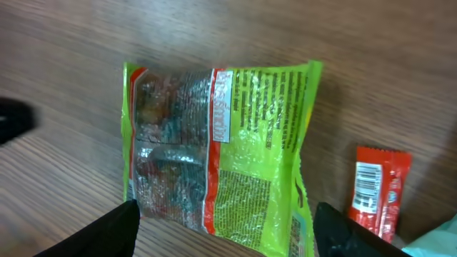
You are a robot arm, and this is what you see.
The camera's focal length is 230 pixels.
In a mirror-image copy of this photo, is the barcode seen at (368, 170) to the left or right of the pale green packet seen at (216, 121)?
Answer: Left.
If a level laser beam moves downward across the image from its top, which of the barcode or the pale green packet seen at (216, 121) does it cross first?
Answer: The pale green packet.
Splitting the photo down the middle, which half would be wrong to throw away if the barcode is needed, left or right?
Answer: Right.
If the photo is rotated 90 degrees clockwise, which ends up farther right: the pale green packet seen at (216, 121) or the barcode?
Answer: The pale green packet.
